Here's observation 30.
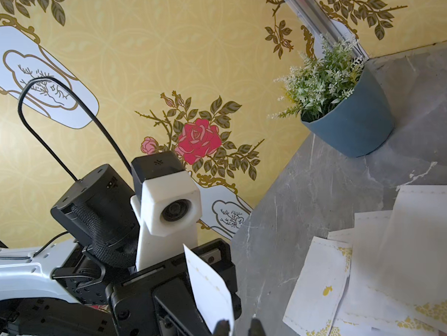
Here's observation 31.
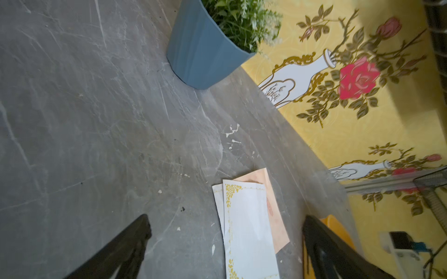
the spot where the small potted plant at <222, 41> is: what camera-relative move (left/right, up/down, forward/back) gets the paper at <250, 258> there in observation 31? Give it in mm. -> 43mm to the left / 294mm up / 32mm back.
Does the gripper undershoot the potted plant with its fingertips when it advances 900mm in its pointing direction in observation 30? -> No.
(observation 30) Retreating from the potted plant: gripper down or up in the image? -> Down.
